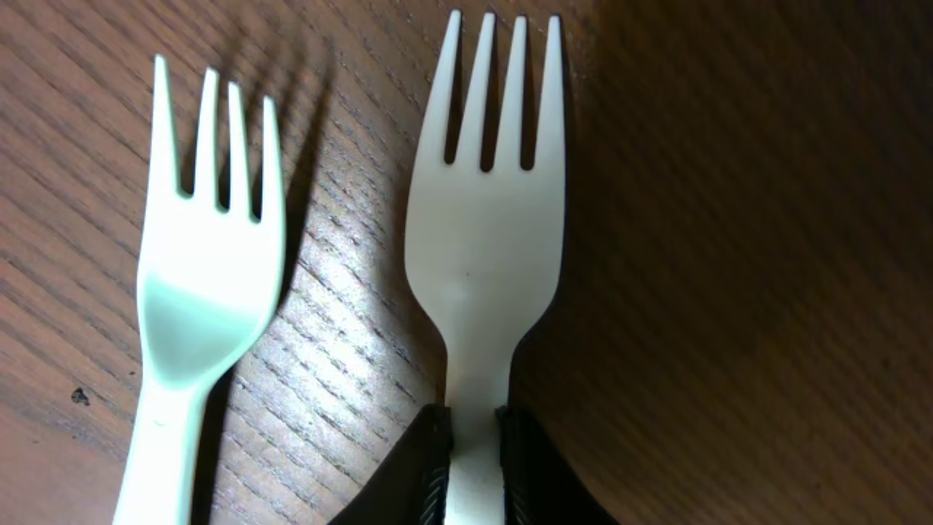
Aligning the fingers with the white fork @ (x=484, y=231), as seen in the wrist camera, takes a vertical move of 0.04 m up.
